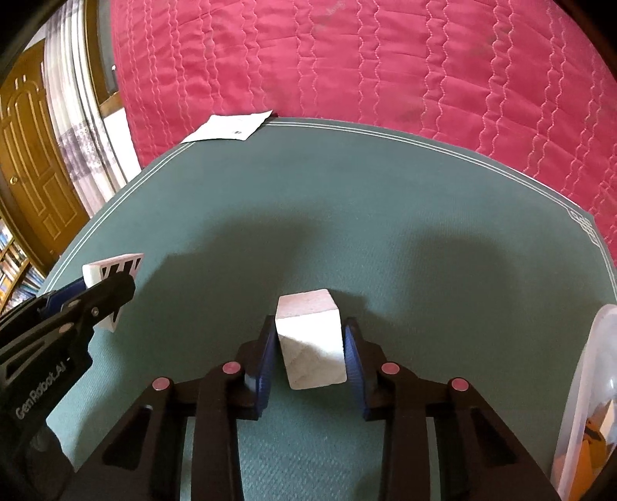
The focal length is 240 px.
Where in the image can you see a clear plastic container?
[594, 405]

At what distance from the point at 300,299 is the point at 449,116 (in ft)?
1.129

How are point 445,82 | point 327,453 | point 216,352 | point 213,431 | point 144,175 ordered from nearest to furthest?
point 213,431
point 327,453
point 216,352
point 445,82
point 144,175

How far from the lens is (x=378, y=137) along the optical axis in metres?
0.288

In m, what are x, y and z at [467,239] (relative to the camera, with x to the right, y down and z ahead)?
(0.131, -0.018, 0.165)

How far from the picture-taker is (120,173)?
1.250 metres

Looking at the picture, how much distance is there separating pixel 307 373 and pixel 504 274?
165 millimetres

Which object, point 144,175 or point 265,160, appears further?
point 144,175

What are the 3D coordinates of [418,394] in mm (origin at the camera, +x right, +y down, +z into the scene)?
(35, 42, 61)

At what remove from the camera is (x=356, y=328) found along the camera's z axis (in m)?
0.104

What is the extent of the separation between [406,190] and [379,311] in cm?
13.2

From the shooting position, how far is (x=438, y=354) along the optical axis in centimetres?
11.3

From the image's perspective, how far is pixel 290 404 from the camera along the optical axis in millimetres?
104

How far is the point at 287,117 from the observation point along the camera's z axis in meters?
0.358

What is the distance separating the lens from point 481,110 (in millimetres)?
226

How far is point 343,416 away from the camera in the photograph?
0.099m

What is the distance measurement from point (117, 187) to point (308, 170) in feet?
6.075

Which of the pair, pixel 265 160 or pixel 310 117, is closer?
pixel 265 160
